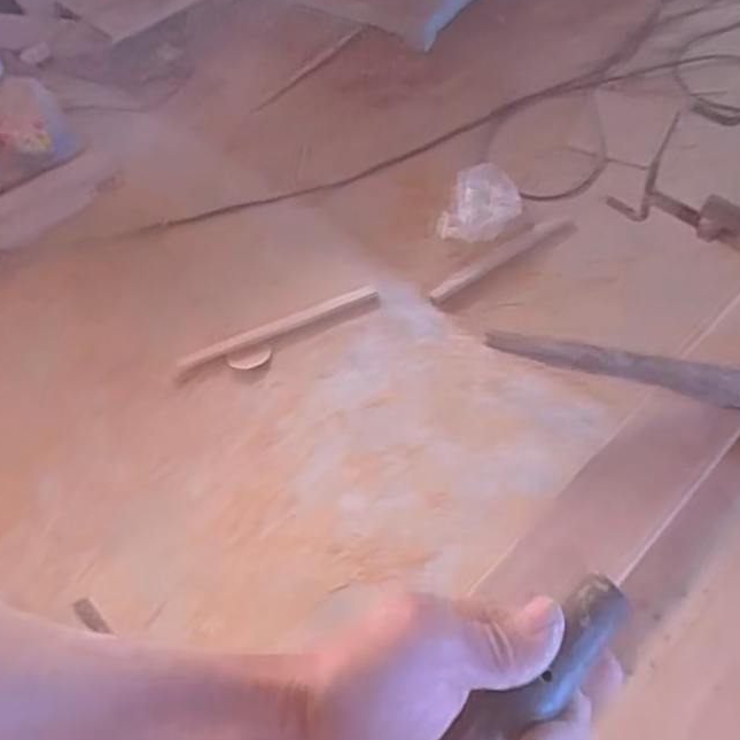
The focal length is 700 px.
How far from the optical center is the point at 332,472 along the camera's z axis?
4.513ft

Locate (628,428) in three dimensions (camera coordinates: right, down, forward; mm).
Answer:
(223, 51, 588)

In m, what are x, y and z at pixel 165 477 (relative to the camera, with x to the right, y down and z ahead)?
(-0.410, 0.219, 1.441)

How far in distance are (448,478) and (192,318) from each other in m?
0.81

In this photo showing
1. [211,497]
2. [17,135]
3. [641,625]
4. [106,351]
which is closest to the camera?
[641,625]

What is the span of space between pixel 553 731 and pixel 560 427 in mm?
1181

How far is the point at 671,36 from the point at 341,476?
6.436ft

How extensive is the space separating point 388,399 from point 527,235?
69.8 centimetres

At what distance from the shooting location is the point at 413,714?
0.25 metres

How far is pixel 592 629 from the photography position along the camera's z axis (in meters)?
0.28

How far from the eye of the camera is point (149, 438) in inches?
59.44

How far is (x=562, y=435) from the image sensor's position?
4.534 feet

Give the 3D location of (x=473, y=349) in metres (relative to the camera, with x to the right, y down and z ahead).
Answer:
(0.232, -0.046, 1.552)

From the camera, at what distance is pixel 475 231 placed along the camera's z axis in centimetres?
184.7

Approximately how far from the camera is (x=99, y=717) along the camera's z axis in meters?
0.27

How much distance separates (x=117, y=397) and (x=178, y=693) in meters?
1.40

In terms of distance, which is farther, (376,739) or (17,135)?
(17,135)

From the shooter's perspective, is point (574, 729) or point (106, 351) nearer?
point (574, 729)

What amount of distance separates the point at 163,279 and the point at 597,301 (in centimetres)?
110.0

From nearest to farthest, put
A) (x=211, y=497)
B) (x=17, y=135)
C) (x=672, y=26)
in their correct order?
(x=211, y=497)
(x=17, y=135)
(x=672, y=26)

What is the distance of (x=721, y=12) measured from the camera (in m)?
2.37

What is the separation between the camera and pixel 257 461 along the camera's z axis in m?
1.42

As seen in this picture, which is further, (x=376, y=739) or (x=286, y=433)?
(x=286, y=433)
